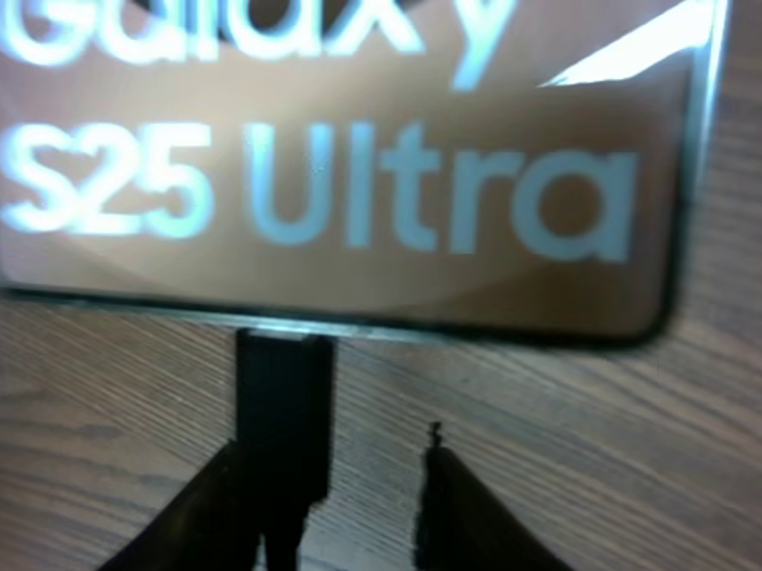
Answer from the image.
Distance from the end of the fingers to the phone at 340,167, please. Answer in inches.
Distance is 2.5 inches.
